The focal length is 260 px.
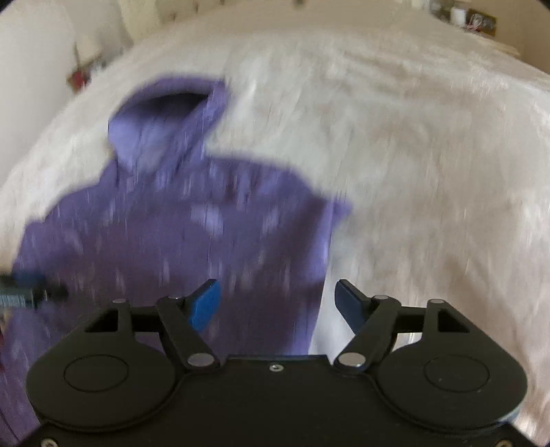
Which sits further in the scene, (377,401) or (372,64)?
(372,64)

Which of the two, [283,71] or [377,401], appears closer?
[377,401]

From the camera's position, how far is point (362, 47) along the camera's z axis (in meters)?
0.45

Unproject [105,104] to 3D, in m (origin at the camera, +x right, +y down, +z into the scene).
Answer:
(-0.514, -0.374, 0.561)

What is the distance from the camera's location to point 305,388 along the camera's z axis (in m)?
0.05

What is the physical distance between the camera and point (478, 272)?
0.470ft

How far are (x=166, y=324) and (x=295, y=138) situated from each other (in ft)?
0.93

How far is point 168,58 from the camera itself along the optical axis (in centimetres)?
65.6

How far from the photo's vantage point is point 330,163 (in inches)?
10.76

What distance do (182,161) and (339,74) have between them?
31.0 cm

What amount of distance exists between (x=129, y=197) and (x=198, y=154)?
0.359 ft

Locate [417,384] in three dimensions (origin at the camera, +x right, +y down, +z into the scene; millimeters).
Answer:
(32, 35, 44)

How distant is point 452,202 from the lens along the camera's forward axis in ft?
0.59

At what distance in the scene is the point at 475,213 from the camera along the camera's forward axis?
16.4 cm

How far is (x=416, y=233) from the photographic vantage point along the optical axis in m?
0.18

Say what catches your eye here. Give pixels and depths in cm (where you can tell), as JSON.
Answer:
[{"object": "jacket", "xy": [171, 234]}, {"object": "bedspread", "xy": [429, 154], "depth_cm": 21.5}]

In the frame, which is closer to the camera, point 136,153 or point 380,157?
point 380,157

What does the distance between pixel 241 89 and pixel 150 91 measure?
0.17 meters
